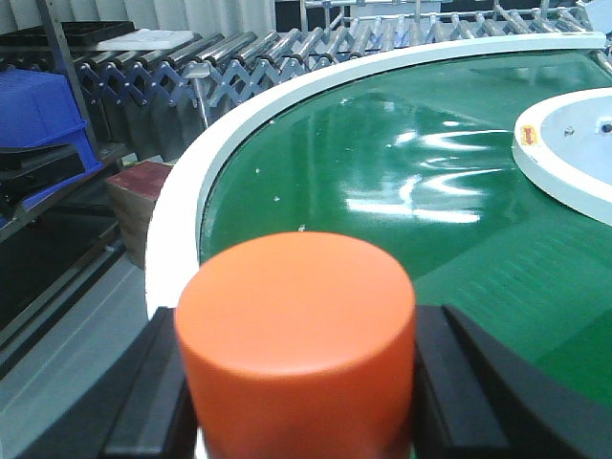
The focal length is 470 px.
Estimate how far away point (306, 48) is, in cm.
174.3
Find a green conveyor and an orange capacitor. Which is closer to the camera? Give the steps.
Green conveyor: pixel (411, 192), depth ~ 71.8 cm
Orange capacitor: pixel (295, 334), depth ~ 8.2 cm
Comparison: 8.2 < 71.8
Closer to the camera: orange capacitor
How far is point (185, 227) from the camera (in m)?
0.59
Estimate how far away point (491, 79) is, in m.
1.17
